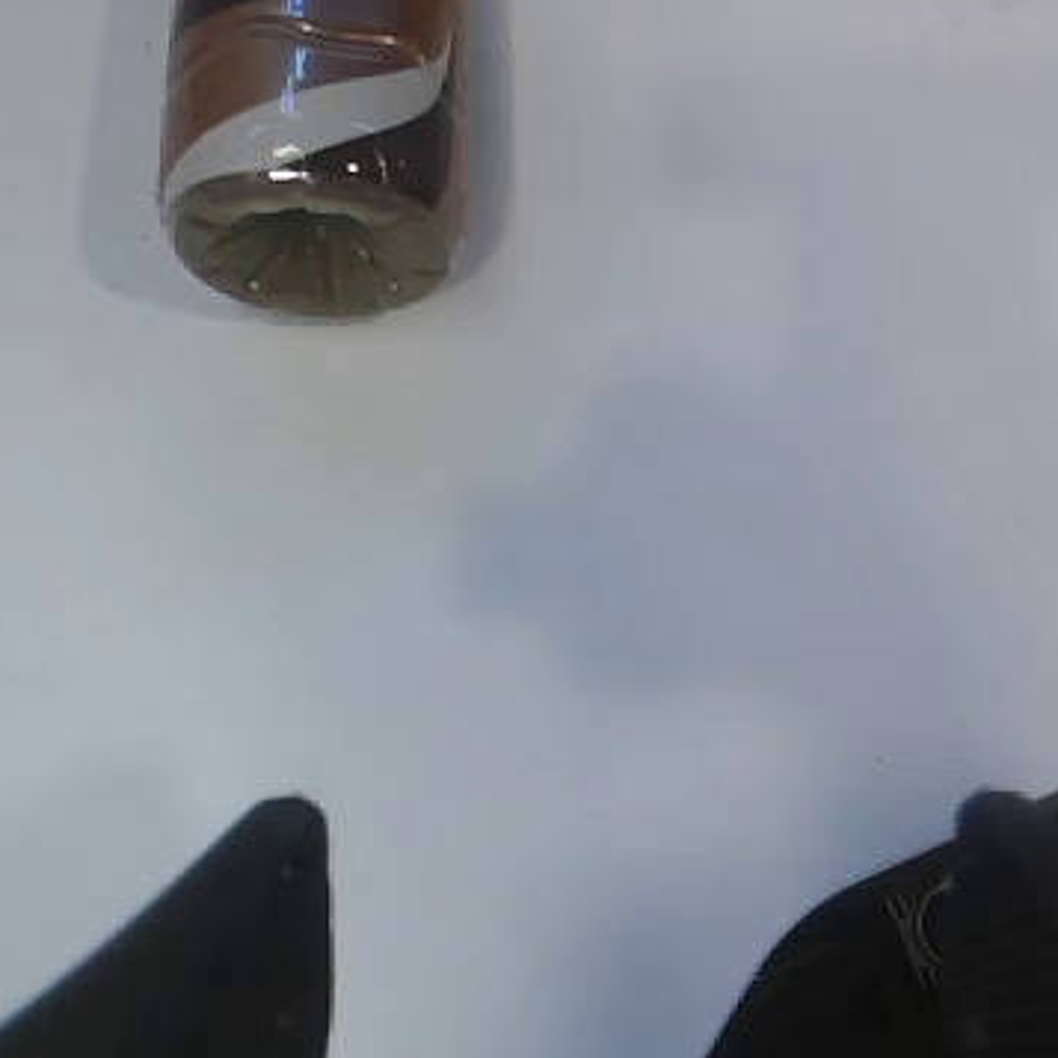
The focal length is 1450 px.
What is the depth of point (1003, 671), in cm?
31.2
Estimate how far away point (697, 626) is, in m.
0.307
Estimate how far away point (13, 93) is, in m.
0.319
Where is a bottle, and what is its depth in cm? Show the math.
Position in the image: (318, 45)
Edge pixels: (169, 81), (462, 85)
Apparent span = √((462 - 169)² + (85 - 81)²) = 293 px
True span ≈ 5.4 cm
Depth = focal length · true span / apparent span = 1450 · 5.4 / 293 = 26.7 cm
